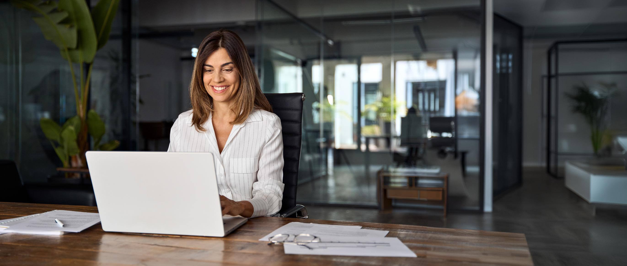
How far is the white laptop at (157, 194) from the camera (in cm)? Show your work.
Edges: (98, 215), (246, 218)
Real size: about 34.5 cm
Size in the image = sqrt((246 - 98)^2 + (218 - 215)^2) = 148 px
Focal length: about 440 px
Depth = focal length * real size / size in the image = 440 * 34.5 / 148 = 102.6 cm
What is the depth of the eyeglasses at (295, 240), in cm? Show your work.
Edges: (270, 237), (318, 242)
Real size: about 11.2 cm
Size in the image = sqrt((318 - 270)^2 + (242 - 237)^2) = 48 px
Depth = focal length * real size / size in the image = 440 * 11.2 / 48 = 102.7 cm
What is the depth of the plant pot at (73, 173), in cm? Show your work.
Edges: (56, 170), (89, 171)
Real size: about 28.0 cm
Size in the image = sqrt((89 - 56)^2 + (171 - 170)^2) = 33 px
Depth = focal length * real size / size in the image = 440 * 28.0 / 33 = 373.3 cm
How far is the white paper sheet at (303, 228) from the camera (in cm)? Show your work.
Edges: (259, 239), (362, 226)
Real size: about 26.7 cm
Size in the image = sqrt((362 - 259)^2 + (239 - 226)^2) = 104 px
Depth = focal length * real size / size in the image = 440 * 26.7 / 104 = 113.0 cm
